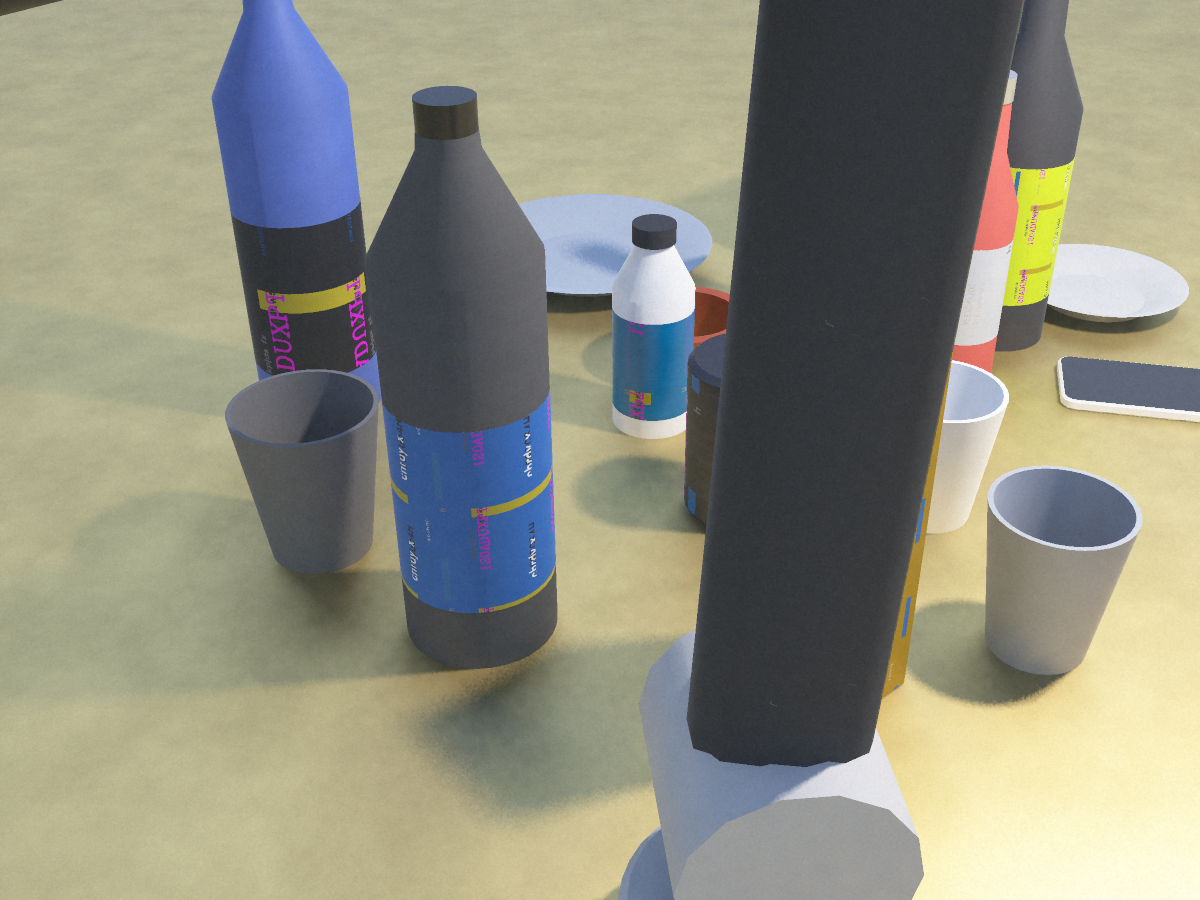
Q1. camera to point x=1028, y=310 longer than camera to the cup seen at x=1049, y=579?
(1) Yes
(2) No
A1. 1

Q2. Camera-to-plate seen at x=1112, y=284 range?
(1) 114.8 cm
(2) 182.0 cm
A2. 1

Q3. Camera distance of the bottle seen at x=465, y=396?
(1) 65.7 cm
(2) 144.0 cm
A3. 1

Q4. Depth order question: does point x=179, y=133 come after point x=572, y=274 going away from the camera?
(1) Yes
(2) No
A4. 1

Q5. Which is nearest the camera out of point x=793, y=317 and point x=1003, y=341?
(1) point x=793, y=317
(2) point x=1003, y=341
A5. 1

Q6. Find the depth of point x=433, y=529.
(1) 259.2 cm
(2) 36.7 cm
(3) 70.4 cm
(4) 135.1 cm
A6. 3

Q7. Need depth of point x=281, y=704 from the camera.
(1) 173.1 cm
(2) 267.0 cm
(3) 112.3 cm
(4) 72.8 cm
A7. 4

